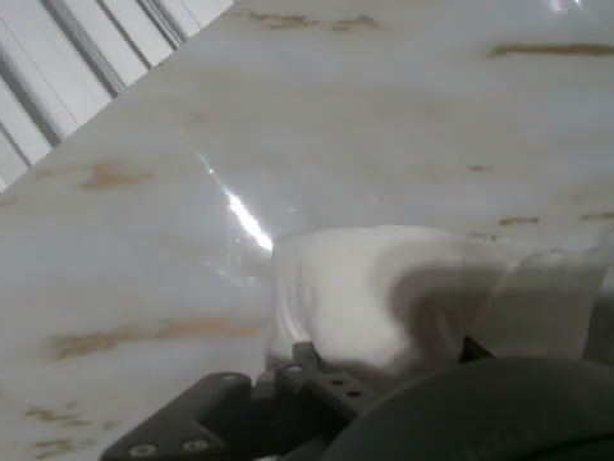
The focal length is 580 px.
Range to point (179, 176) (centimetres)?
33.1
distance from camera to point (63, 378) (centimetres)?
32.7
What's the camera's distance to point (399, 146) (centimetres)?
32.9
